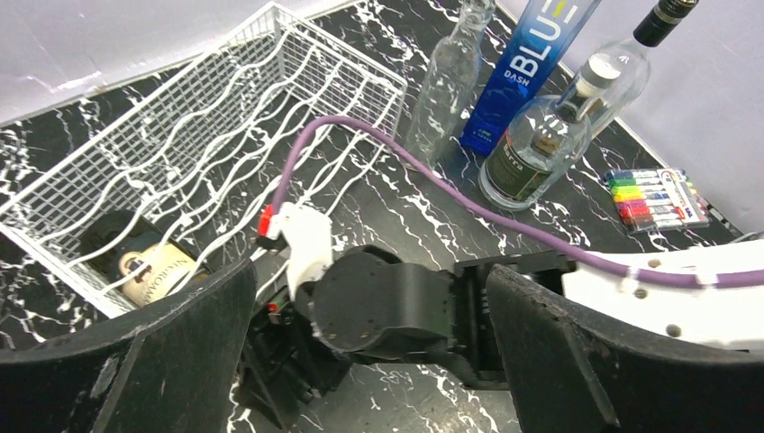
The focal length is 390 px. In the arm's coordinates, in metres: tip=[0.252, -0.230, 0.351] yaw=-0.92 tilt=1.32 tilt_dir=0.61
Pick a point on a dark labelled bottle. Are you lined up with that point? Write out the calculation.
Dark labelled bottle: at (158, 280)
Where the gripper would land if lowered straight down: (351, 309)
Offset right in the picture ≈ -0.178 m
Offset up in the picture ≈ 0.063 m
Picture right, in the arm's axes = (cos(yaw), sin(yaw)) = (cos(-0.92), sin(-0.92)) = (0.606, -0.796)
Picture up, in the arm's axes = (-sin(yaw), cos(yaw)) = (0.796, 0.606)
Move = offset right × picture right + offset up × picture up = -0.178 × (0.606, -0.796) + 0.063 × (0.796, 0.606) = (-0.058, 0.180) m
Goal = tip + move = (0.252, -0.230) + (-0.058, 0.180) = (0.194, -0.050) m
Length of the move = √((-0.058)² + 0.180²) = 0.189 m
Lined up (within 0.02 m)? 0.189 ≥ 0.02, so no
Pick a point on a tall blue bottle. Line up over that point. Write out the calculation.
Tall blue bottle: at (552, 20)
Where the gripper would land if lowered straight down: (351, 309)
Offset right in the picture ≈ 0.199 m
Offset up in the picture ≈ 0.304 m
Picture right, in the arm's axes = (cos(yaw), sin(yaw)) = (cos(-0.92), sin(-0.92)) = (0.606, -0.796)
Picture up, in the arm's axes = (-sin(yaw), cos(yaw)) = (0.796, 0.606)
Move = offset right × picture right + offset up × picture up = 0.199 × (0.606, -0.796) + 0.304 × (0.796, 0.606) = (0.363, 0.026) m
Goal = tip + move = (0.252, -0.230) + (0.363, 0.026) = (0.615, -0.204) m
Length of the move = √(0.363² + 0.026²) = 0.364 m
Lined up before moving (within 0.02 m)? 0.364 ≥ 0.02, so no
